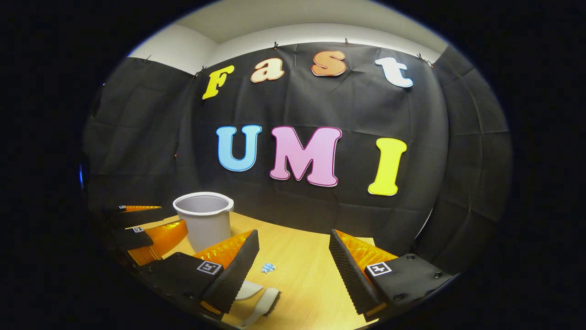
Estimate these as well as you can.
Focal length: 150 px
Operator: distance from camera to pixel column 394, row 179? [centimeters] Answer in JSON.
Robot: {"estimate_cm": 53.0}
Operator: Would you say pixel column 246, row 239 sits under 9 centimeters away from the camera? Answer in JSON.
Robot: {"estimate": false}
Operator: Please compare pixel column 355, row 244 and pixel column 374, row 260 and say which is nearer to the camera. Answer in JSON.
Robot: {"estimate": "pixel column 374, row 260"}
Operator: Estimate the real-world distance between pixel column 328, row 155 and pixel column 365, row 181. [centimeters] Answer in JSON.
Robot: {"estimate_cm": 20.7}
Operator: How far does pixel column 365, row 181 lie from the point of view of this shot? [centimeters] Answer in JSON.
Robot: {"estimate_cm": 57.4}
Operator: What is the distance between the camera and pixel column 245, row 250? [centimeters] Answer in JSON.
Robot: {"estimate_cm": 9.6}
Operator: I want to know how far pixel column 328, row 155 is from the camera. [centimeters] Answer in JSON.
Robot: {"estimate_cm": 60.6}
